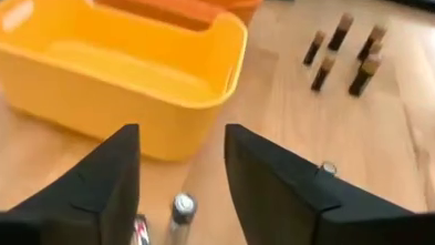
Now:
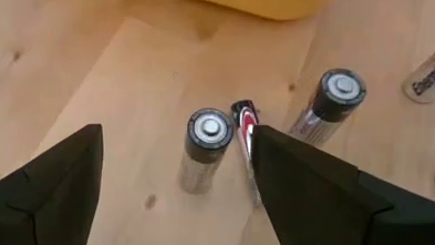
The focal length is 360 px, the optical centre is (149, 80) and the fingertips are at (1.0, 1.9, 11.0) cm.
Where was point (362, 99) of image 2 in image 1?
[195, 211]
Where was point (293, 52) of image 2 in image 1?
[174, 183]
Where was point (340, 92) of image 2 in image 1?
[183, 207]
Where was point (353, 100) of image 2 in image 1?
[190, 212]
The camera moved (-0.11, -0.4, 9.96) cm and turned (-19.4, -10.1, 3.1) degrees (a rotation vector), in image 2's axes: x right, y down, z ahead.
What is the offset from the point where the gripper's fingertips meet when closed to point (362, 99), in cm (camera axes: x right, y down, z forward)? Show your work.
In image 1: (195, 211)
Lens distortion: small
With the camera's turn undone = (195, 211) rotated by (19.4, 10.1, -3.1) degrees = (261, 82)
Disparity in x = 261 − 362 = -101 px
Pixels from centre = 261 − 149 = 112 px
Depth = (focal length × move right − pixels from centre × move ahead) / disparity = (360 × (-0.11) − 112 × 9.96) / (-101) = (-39.6 − 1115.52) / (-101) = -1155.12 / (-101) = 11.4 cm
Right of the camera = (x − centre x) × depth / focal length = (362 − 149) × 11.4 / 360 = 6.7 cm
Down from the camera = (y − centre y) × depth / focal length = (99 − 80) × 11.4 / 360 = 0.6 cm
Offset = (right, down, depth) − fingertips = (6.7, 0.6, 11.4) − (1.0, 1.9, 11.0) = (5.7, -1.3, 0.4) cm
Between the fingers? no
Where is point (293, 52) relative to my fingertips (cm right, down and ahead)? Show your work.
In image 1: (174, 183)
Lens distortion: small
With the camera's turn undone = (174, 183) rotated by (19.4, 10.1, -3.1) degrees = (240, 56)
Disparity in x = 240 − 293 = -53 px
Pixels from centre = 240 − 149 = 91 px
Depth = (focal length × move right − pixels from centre × move ahead) / disparity = (360 × (-0.11) − 91 × 9.96) / (-53) = (-39.6 − 906.36) / (-53) = -945.96 / (-53) = 17.8 cm
Right of the camera = (x − centre x) × depth / focal length = (293 − 149) × 17.8 / 360 = 7.1 cm
Down from the camera = (y − centre y) × depth / focal length = (52 − 80) × 17.8 / 360 = -1.4 cm
Offset = (right, down, depth) − fingertips = (7.1, -1.4, 17.8) − (1.0, 1.9, 11.0) = (6.1, -3.3, 6.8) cm
Between the fingers? no
